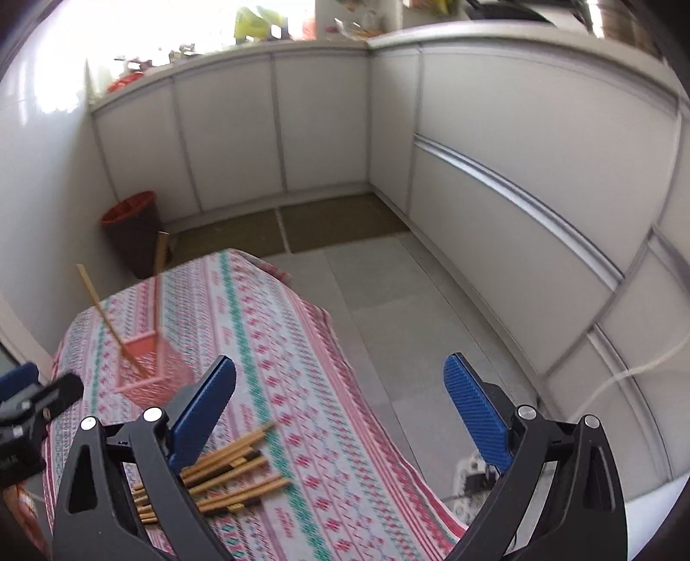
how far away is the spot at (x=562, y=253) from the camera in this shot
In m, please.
About 0.371m.
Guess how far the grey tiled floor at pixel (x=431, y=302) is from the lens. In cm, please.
About 76.6cm.
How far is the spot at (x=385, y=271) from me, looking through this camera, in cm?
About 86.9cm.
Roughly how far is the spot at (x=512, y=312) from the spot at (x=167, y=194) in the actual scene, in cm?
About 132.5cm.
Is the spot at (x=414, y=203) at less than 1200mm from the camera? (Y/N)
Y.
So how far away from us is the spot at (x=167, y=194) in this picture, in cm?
About 94.0cm.
